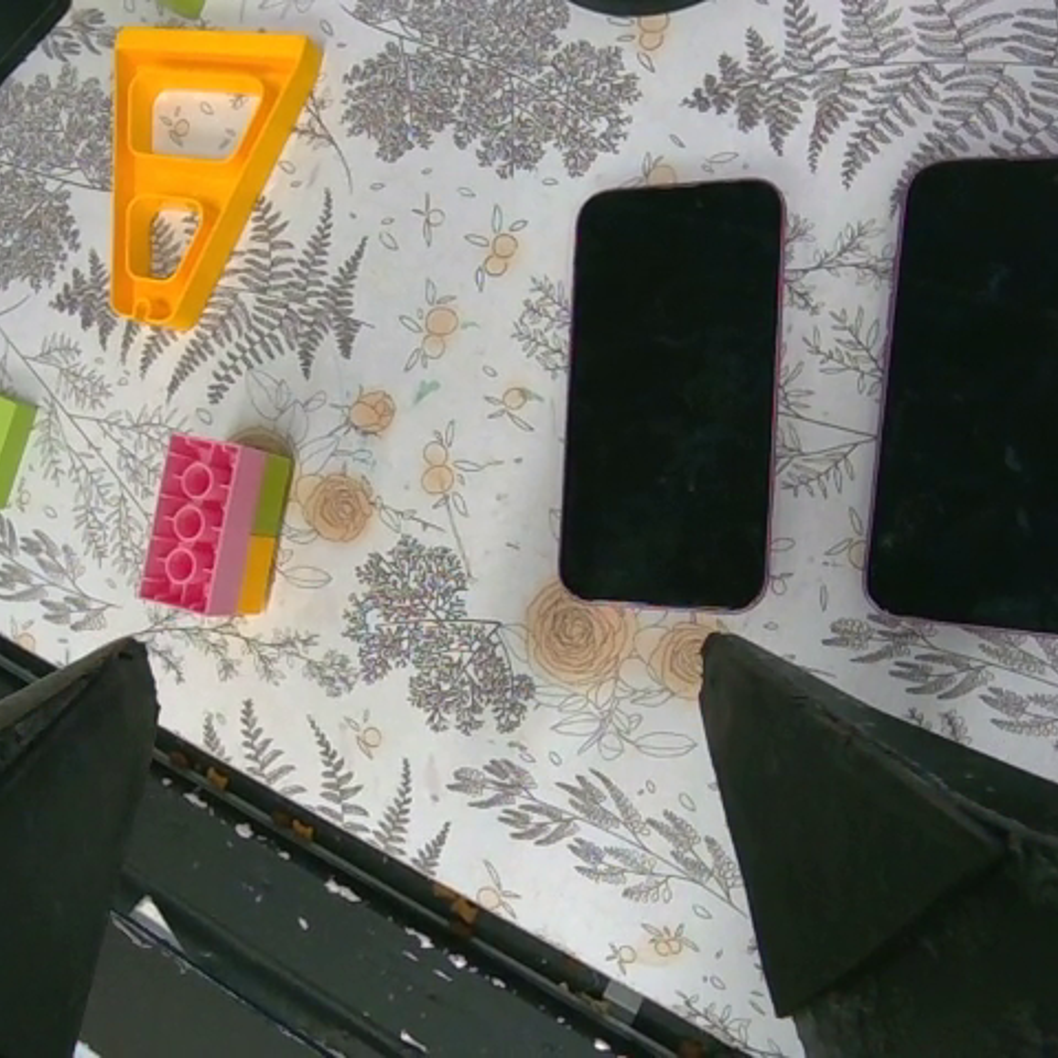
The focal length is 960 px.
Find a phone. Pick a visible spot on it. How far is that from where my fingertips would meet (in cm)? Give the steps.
Where the fingertips would meet: pixel (427, 657), depth ≈ 14.9 cm
Phone: pixel (1023, 298), depth ≈ 29.0 cm
Ahead = object depth - fingertip depth = 29.0 - 14.9 = 14.1 cm
Right of the fingertips ≈ 18.3 cm
Down from the fingertips ≈ -9.2 cm
Distance = √(ahead² + right² + down²) = √(14.1² + 18.3² + (-9.2)²) = 24.9 cm
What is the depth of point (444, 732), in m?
0.36
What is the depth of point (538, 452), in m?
0.35
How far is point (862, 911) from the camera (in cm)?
9.4
